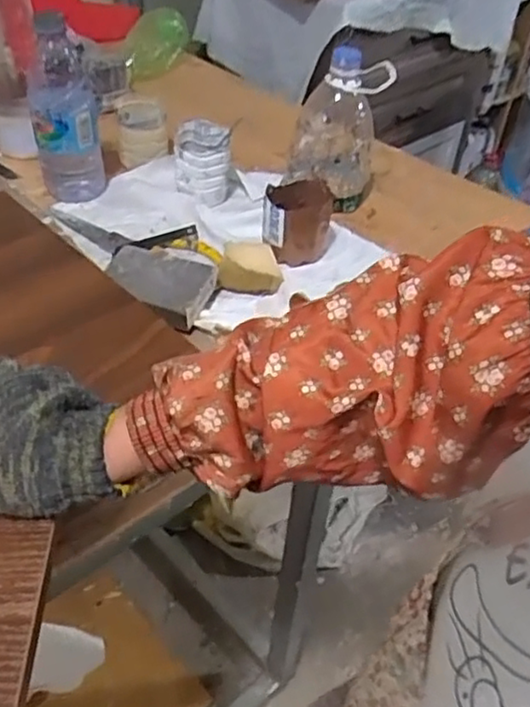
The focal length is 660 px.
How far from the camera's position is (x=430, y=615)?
9.96 inches

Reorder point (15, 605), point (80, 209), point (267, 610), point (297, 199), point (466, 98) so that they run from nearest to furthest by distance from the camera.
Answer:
point (15, 605) < point (297, 199) < point (80, 209) < point (267, 610) < point (466, 98)

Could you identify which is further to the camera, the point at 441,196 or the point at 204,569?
the point at 204,569

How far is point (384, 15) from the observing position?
142.7 cm

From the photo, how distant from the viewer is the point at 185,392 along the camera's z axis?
355 mm

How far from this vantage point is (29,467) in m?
0.353

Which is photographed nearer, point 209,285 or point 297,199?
point 209,285

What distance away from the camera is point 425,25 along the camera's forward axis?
153.4 centimetres

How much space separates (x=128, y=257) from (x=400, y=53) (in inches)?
46.49

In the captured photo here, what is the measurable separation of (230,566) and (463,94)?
1.375 m

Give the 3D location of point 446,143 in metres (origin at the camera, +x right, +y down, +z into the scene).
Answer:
(0.511, -0.592, 1.904)

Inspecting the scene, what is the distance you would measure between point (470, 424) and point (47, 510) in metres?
0.231

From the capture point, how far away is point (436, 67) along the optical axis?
65.85 inches

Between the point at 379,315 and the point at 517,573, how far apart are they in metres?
0.167

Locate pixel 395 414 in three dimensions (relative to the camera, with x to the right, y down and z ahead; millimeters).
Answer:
(66, 31, 335)

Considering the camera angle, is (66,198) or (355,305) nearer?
(355,305)

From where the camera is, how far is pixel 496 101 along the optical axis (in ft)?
7.231

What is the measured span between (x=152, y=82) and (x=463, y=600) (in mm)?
981

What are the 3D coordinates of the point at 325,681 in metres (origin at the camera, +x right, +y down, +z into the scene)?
(0.107, 0.579, 1.147)

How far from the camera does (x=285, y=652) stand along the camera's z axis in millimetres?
1146

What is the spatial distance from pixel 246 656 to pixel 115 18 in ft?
3.731

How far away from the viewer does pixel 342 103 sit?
2.506 feet

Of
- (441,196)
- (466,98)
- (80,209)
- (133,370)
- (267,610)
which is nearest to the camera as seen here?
(133,370)
